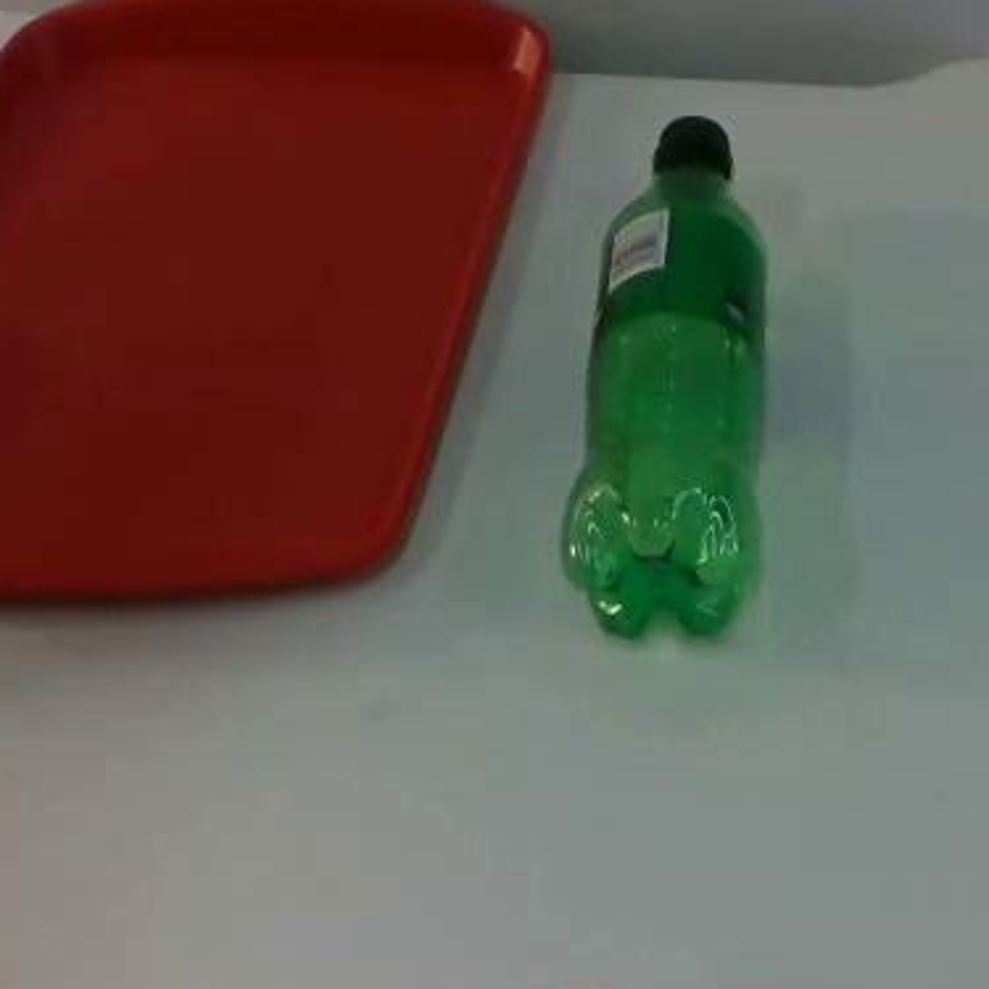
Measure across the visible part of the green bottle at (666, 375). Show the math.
Actual size ≈ 5.6 cm
Edges: (589, 374), (760, 377)
Size in the image = √((760 − 589)² + (377 − 374)²) = 171 px
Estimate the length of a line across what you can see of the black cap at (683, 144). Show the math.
Actual size ≈ 2.7 cm
Edges: (658, 143), (729, 148)
Size in the image = √((729 − 658)² + (148 − 143)²) = 71 px
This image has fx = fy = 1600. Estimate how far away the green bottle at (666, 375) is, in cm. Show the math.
Distance from the camera = focal length × actual size / size in the image = 1600 × 5.6 / 171 = 52.4 cm
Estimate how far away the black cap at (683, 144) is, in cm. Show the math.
Distance from the camera = focal length × actual size / size in the image = 1600 × 2.7 / 71 = 60.8 cm
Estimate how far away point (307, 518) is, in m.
0.551
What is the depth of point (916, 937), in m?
0.436
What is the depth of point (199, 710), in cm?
50.3
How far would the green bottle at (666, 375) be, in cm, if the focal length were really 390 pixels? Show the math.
Distance from the camera = focal length × actual size / size in the image = 390 × 5.6 / 171 = 12.8 cm
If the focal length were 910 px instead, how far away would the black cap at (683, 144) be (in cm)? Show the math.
Distance from the camera = focal length × actual size / size in the image = 910 × 2.7 / 71 = 34.6 cm
